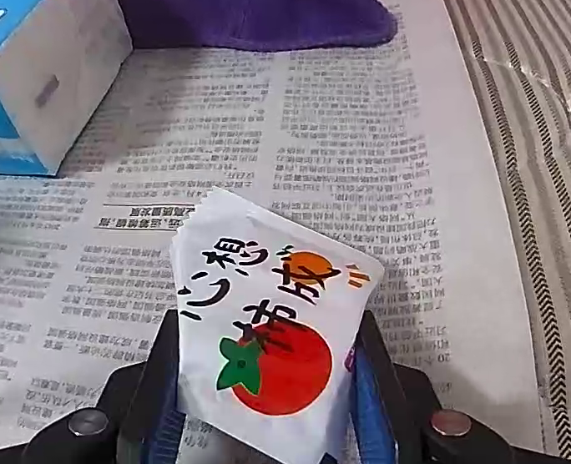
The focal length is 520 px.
Query: Distance from camera: which is greater, the point at (364,43) or the point at (270,381)?
Result: the point at (364,43)
Query: I'd like the distance from the camera to the tomato packet at (272,320). Answer in centimetres. A rough figure will do.
Result: approximately 11 cm
Query: depth from camera for the point at (480,234)
Answer in centimetres. A rough figure will do.
Result: approximately 15 cm
Query: Is the point at (116,149) farther from the camera than the point at (292,432)?
Result: yes
Query: Depth of the point at (118,132) from the viewer, in centimetres? A rough figure will do.
Result: approximately 19 cm
Query: Where along the depth axis is the point at (25,187), counting from the camera, in centimetres? A rough figure will do.
Result: approximately 18 cm
Query: What's the spatial distance between the point at (480,234) and the point at (292,432), in centimetres? A rough figure will do.
Result: approximately 9 cm
